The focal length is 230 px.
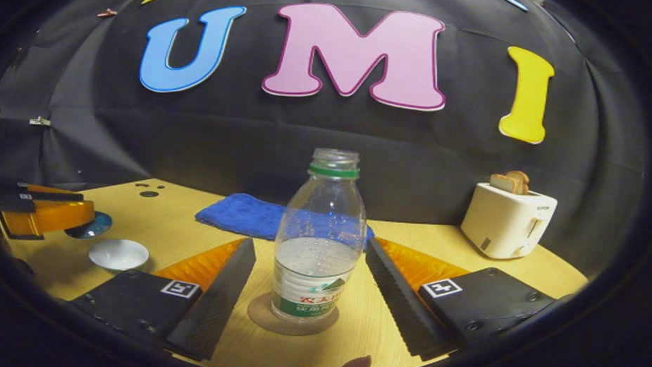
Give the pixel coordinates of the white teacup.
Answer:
(118, 253)

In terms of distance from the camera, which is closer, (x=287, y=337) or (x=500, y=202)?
(x=287, y=337)

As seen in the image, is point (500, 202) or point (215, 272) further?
point (500, 202)

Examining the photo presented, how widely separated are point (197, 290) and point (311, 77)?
557mm

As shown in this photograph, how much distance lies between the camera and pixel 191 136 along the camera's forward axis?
1.868ft

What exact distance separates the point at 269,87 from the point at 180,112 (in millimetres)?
277

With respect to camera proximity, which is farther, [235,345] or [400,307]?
[235,345]

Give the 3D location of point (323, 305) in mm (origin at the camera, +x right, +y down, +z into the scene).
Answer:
(1, 126, 185)

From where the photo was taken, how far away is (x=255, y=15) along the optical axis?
45.5cm

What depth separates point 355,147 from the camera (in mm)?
567

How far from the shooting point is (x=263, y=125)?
1.837 ft

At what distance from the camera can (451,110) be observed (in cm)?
51.8

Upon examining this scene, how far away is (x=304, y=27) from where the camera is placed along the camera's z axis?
463 mm

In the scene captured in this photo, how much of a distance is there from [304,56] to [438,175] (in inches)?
19.32

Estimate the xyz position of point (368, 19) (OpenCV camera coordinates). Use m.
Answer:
(0.122, -0.469, 0.447)

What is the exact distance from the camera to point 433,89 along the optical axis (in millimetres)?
499

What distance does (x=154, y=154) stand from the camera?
0.57m

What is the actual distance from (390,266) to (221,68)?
25.34 inches

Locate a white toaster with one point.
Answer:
[508, 219]
